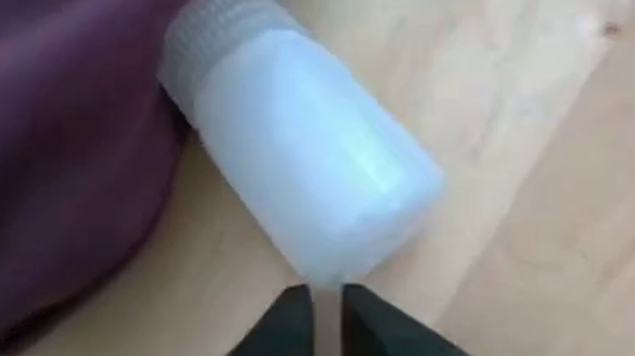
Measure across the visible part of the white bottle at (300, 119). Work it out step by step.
Physical size: about 3.5 cm
Edges: (228, 183), (350, 76)
Size in the image = sqrt((350 - 228)^2 + (183 - 76)^2) = 162 px
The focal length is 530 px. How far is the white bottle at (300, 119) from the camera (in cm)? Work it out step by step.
Distance = focal length * physical size / size in the image = 530 * 3.5 / 162 = 11.5 cm
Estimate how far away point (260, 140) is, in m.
0.11
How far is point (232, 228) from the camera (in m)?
0.13
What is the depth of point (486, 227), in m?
0.12
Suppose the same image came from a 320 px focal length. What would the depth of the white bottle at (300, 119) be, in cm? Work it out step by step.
Distance = focal length * physical size / size in the image = 320 * 3.5 / 162 = 6.9 cm
